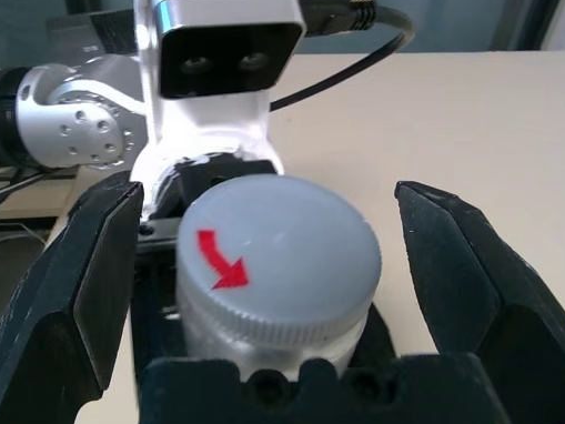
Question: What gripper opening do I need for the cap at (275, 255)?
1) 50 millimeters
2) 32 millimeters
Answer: 1

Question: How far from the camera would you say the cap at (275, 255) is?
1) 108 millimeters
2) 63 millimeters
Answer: 1

